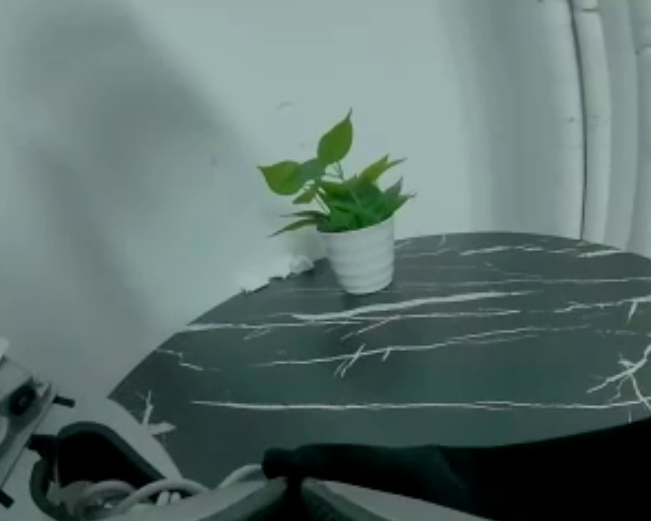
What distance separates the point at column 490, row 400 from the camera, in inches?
9.7 inches from the camera.
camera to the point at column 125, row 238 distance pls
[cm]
Depth: 45.8 centimetres.
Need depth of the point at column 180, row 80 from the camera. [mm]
Approximately 472 millimetres.
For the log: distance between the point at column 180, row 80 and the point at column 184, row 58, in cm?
About 3.7 centimetres, straight-line.
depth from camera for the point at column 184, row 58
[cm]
46.9 centimetres or so.
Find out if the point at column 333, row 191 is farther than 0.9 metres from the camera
No.
